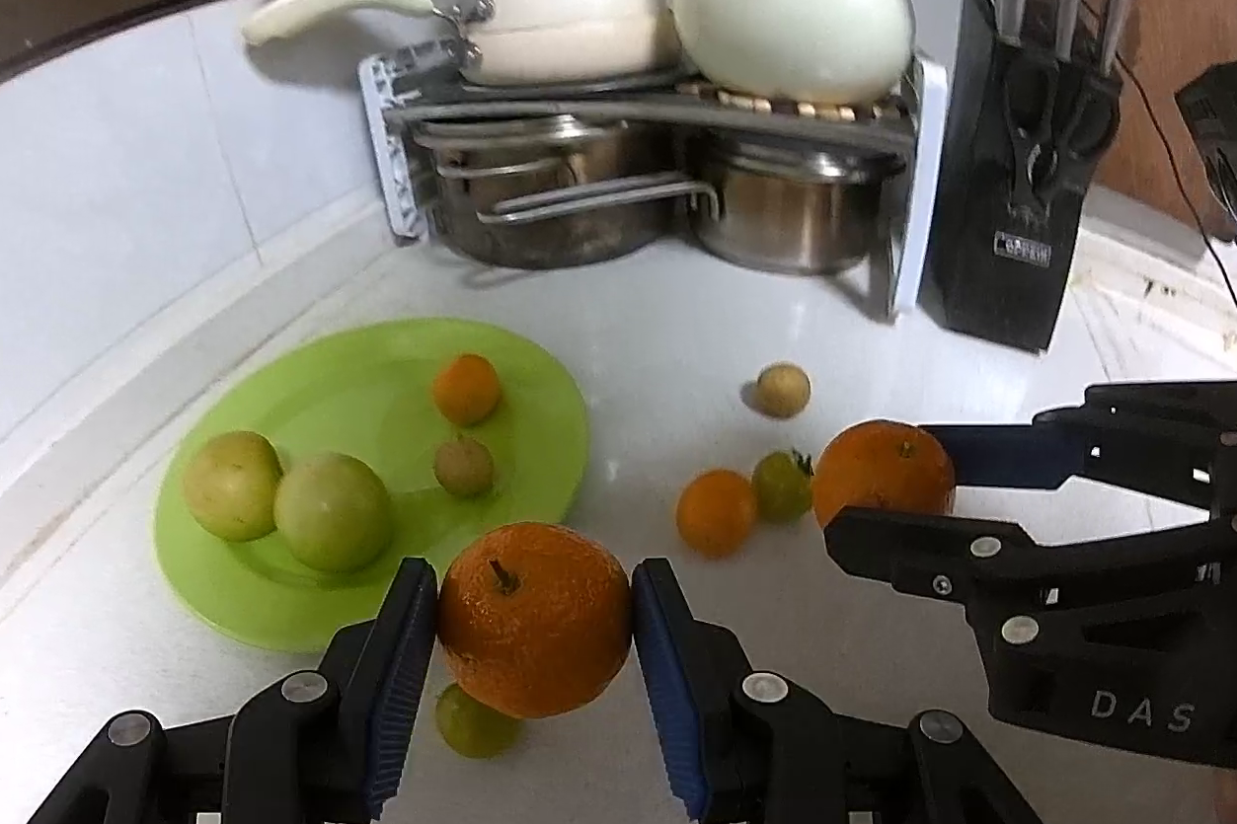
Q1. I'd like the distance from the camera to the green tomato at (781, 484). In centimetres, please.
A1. 23.3cm

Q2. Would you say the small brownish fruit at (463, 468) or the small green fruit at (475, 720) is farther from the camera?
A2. the small brownish fruit

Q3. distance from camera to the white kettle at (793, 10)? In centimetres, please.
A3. 25.2cm

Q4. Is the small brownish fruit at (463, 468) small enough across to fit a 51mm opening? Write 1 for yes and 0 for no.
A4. 1

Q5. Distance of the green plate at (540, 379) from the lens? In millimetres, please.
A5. 312mm

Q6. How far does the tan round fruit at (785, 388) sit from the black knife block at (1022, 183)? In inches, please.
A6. 8.5in

